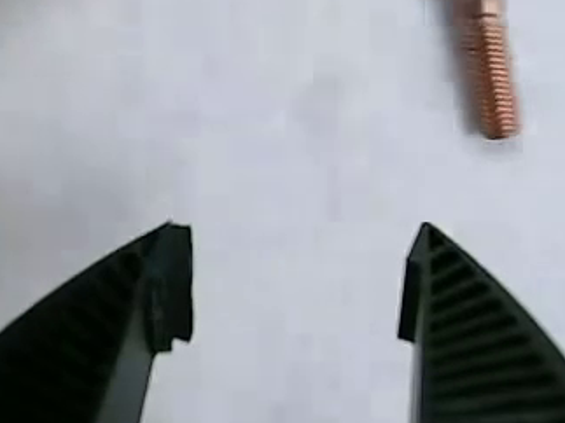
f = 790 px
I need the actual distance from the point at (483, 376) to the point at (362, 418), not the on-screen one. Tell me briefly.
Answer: Somewhere around 11.6 cm.
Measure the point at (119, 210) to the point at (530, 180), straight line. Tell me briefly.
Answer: Around 10.3 cm.
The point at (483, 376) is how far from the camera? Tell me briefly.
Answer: Somewhere near 9.8 cm.
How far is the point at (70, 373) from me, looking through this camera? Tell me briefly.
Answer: Approximately 9.8 cm.
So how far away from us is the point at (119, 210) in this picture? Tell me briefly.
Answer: Depth: 19.7 cm.
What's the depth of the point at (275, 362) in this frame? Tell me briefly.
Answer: 20.6 cm from the camera.
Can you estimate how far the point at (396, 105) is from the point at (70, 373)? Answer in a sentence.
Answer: That's roughly 12.2 cm.
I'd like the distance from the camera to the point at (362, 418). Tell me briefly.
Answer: 20.9 cm.
